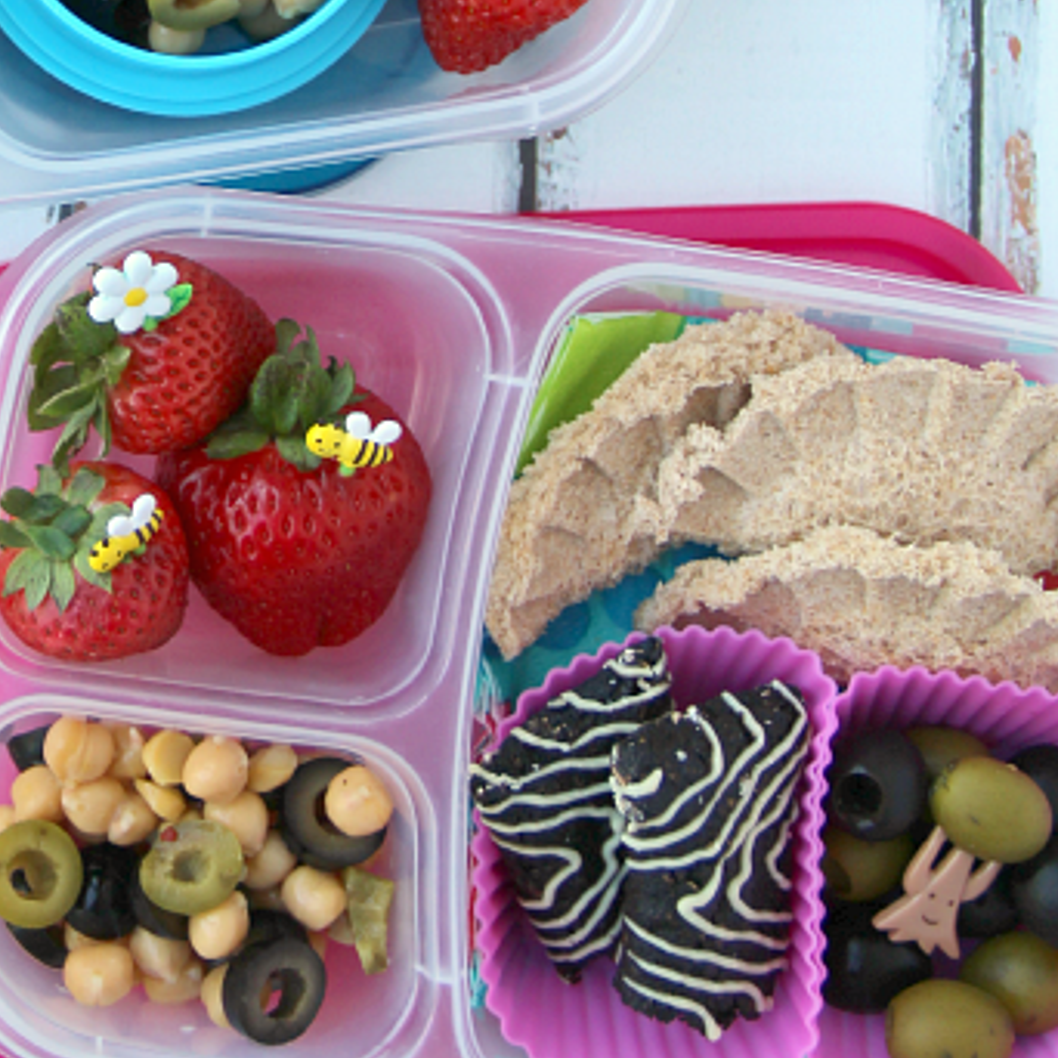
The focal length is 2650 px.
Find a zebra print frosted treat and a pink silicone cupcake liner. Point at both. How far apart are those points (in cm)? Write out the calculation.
Zebra print frosted treat: pixel (709, 855), depth ≈ 42.1 cm
Pink silicone cupcake liner: pixel (592, 1000), depth ≈ 46.2 cm
Offset in the image plane ≈ 3.8 cm
Depth offset = 46.2 - 42.1 = 4.1 cm
Straight-line distance = √(offset in the image plane² + depth offset²) = √(3.8² + 4.1²) = 5.6 cm
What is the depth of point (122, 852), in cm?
44.5
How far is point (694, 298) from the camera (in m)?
0.462
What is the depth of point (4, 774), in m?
0.456
